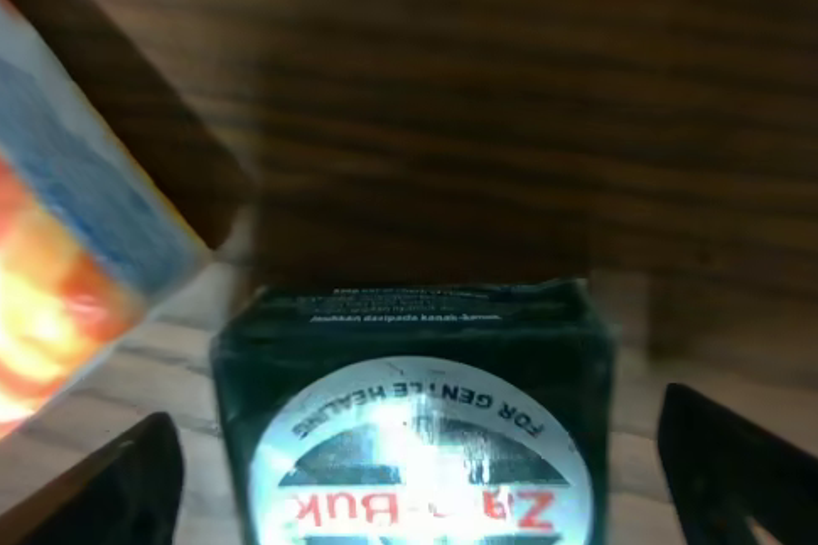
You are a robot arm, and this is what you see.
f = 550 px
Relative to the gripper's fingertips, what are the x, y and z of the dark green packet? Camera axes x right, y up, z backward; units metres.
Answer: (0.002, 0.014, 0.019)
